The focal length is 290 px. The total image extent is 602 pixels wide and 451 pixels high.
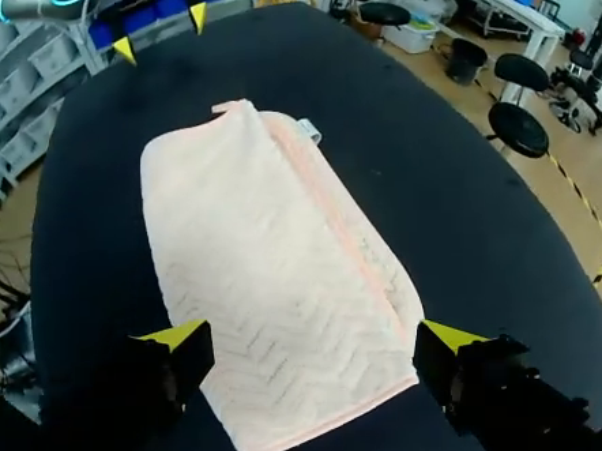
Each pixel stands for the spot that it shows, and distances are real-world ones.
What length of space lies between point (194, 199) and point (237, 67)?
0.300m

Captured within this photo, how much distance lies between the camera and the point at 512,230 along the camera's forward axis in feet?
0.873

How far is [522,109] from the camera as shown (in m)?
0.920

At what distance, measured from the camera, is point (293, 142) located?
0.323 m

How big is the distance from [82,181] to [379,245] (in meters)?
0.441

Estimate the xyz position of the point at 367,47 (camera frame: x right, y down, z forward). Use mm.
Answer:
(119, -336, 454)

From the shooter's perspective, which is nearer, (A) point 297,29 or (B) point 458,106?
(A) point 297,29

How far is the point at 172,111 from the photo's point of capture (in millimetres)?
399

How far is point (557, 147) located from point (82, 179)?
2288 millimetres

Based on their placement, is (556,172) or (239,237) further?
(556,172)

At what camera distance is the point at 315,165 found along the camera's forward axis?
0.310 m

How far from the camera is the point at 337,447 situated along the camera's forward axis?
7.34 inches

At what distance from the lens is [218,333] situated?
8.42 inches

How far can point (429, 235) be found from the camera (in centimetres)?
27.4

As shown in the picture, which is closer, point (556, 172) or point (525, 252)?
point (525, 252)

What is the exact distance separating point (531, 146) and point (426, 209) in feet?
3.214

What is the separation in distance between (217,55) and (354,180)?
0.395 meters

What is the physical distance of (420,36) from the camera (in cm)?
154.9

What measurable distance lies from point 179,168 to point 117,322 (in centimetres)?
18.4

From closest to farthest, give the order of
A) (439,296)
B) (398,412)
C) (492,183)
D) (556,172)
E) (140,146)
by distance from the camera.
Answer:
(398,412) < (439,296) < (492,183) < (140,146) < (556,172)

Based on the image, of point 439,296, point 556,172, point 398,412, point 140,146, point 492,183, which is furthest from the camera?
point 556,172

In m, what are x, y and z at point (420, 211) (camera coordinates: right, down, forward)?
(0.127, -0.015, 0.287)

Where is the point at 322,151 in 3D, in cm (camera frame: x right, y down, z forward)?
(2.5, -8.8, 33.4)
